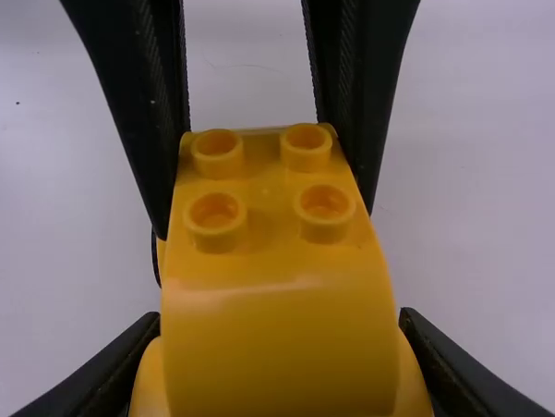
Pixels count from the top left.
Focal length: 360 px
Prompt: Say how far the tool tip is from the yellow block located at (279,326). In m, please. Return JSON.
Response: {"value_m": 0.040}

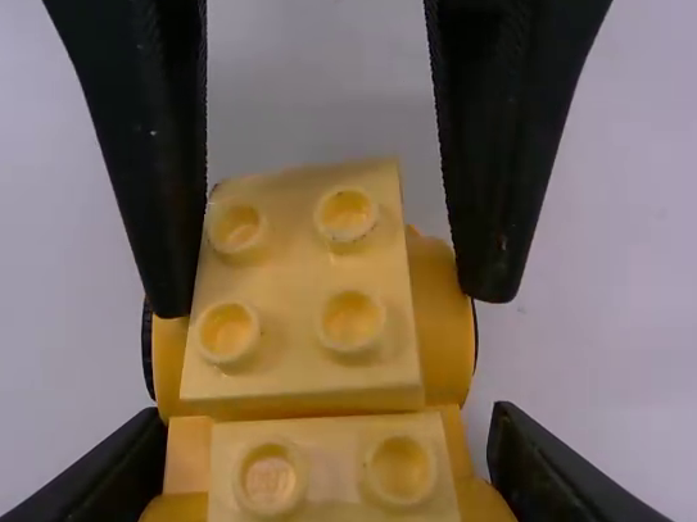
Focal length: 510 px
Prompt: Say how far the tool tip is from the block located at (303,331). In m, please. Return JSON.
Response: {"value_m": 0.034}

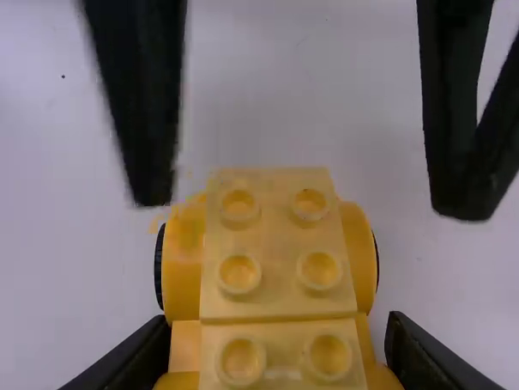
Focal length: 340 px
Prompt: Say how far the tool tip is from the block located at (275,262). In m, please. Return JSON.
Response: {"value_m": 0.033}

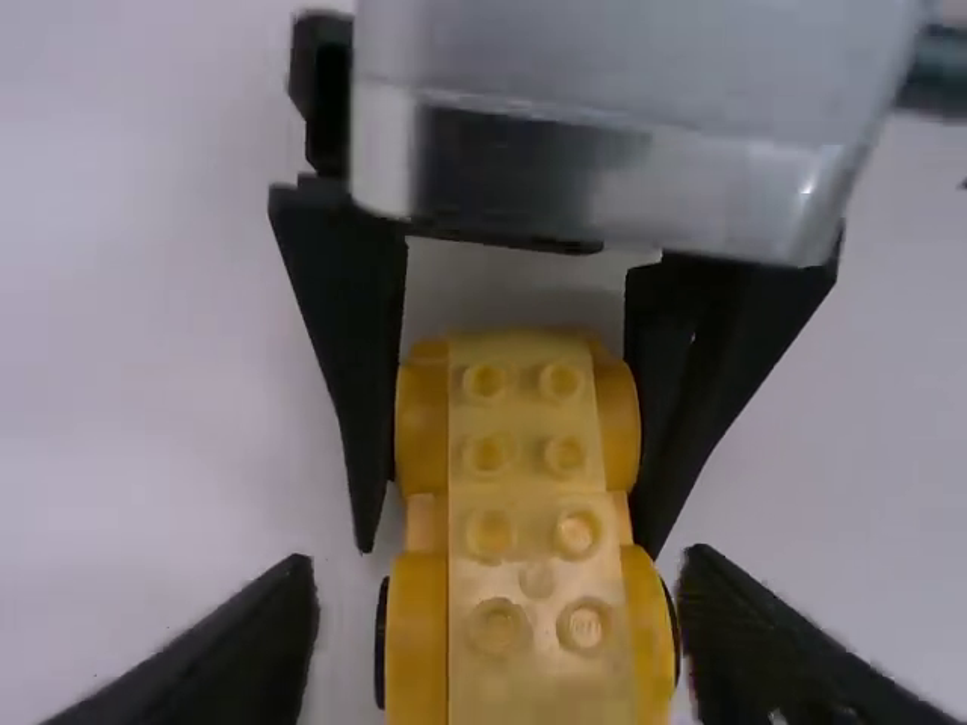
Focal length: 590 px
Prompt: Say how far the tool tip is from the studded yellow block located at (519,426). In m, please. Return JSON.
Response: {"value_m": 0.031}

